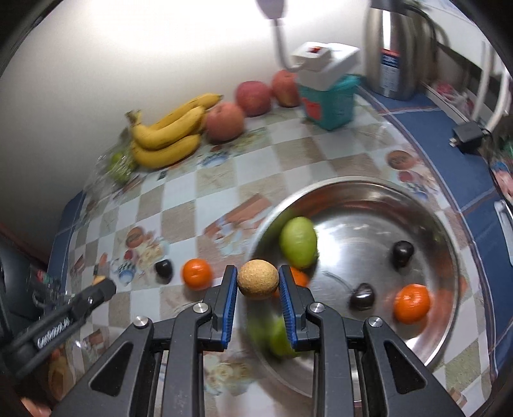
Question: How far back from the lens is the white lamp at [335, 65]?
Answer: The camera depth at the white lamp at [335, 65] is 182 millimetres.

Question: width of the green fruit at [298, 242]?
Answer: In reality, the green fruit at [298, 242] is 38 millimetres wide.

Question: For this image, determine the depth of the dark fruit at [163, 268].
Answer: Seen from the camera, the dark fruit at [163, 268] lies at a depth of 229 millimetres.

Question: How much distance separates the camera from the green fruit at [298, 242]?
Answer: The green fruit at [298, 242] sits 182 millimetres from the camera.

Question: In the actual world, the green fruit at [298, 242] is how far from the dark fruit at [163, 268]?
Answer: The straight-line distance between the green fruit at [298, 242] and the dark fruit at [163, 268] is 171 millimetres.

